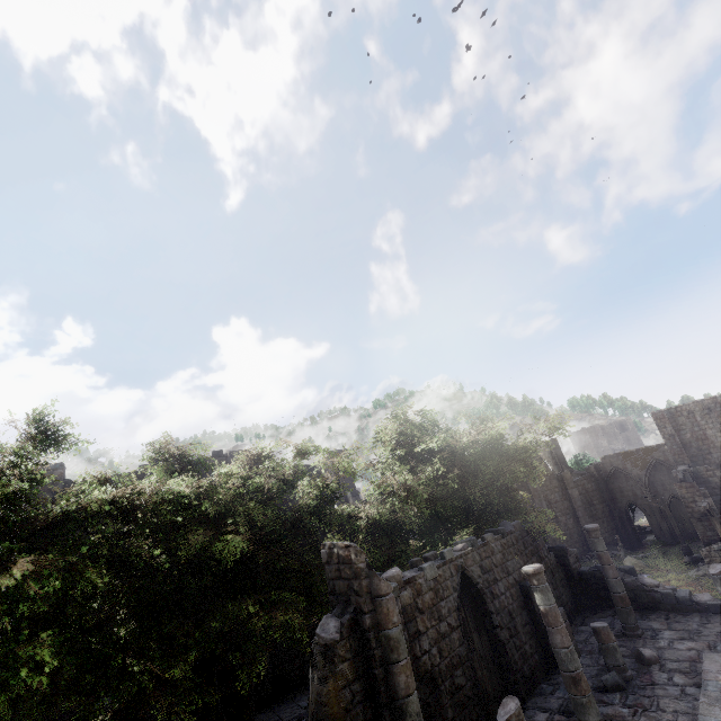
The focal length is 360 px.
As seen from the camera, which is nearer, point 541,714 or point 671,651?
point 541,714

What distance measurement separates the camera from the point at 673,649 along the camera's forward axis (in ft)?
41.7

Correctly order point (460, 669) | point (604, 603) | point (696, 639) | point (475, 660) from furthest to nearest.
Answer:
point (604, 603) → point (696, 639) → point (475, 660) → point (460, 669)

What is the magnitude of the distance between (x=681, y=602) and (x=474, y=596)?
1013 centimetres

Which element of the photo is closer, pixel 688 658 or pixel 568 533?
pixel 688 658

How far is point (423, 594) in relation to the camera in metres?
10.5

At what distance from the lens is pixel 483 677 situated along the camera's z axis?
11180mm

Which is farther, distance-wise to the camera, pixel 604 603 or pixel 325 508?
pixel 604 603

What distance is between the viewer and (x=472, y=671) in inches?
416

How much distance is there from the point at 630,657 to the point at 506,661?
5.00 meters

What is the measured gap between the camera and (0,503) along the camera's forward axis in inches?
370

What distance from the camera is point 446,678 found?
9.85 metres

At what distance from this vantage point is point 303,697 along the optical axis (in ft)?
59.6

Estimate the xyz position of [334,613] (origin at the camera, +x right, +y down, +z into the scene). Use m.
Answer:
(-0.65, 6.24, 8.89)

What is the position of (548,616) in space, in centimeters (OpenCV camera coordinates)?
(529, 723, 1016)

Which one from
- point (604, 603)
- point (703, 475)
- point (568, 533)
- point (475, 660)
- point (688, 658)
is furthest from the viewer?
point (568, 533)

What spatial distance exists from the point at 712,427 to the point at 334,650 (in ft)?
157

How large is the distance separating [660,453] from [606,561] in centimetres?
3414

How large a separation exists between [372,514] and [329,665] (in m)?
9.79

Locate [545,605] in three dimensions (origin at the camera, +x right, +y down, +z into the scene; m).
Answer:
(5.27, 6.97, 10.25)

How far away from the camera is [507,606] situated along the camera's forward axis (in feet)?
43.0

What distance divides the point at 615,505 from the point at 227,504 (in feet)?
154

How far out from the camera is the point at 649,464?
40.3 meters
